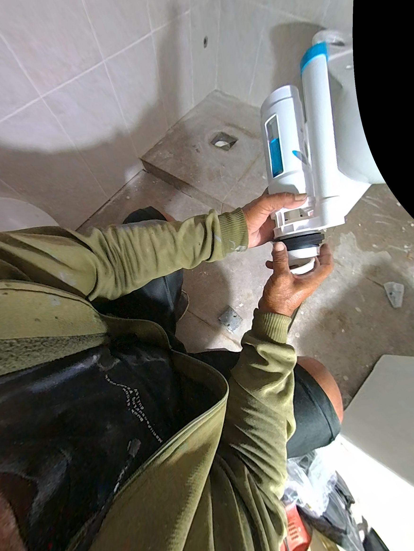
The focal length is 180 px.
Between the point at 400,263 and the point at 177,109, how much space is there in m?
1.315

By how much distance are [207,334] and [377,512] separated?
695 millimetres

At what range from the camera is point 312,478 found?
1.335 feet

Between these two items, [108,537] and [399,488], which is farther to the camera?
[399,488]

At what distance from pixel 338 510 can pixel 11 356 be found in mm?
721

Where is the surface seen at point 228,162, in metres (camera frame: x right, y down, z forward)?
(0.114, -0.599, 0.931)

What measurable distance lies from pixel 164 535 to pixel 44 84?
0.926 m

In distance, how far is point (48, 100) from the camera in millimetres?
525

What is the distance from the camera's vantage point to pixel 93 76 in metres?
0.583

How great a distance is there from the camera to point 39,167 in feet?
1.931

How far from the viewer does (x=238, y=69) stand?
104.5 cm

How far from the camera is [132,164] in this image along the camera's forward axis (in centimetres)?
89.4

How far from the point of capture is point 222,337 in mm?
707

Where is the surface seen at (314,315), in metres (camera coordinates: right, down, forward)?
(0.404, 0.151, 0.666)

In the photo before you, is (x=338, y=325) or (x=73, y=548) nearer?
(x=73, y=548)

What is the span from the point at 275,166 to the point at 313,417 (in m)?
0.433

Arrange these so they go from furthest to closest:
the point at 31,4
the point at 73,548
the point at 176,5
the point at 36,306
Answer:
1. the point at 176,5
2. the point at 31,4
3. the point at 36,306
4. the point at 73,548

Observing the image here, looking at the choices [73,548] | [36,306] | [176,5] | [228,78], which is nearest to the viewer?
[73,548]

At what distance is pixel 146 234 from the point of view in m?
0.297

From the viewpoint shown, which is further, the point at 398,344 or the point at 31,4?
the point at 398,344

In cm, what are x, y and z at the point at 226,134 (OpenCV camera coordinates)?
(11.2, -79.7, 99.3)

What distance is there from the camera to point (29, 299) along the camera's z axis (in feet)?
0.498

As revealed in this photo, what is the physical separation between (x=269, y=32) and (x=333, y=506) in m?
1.718
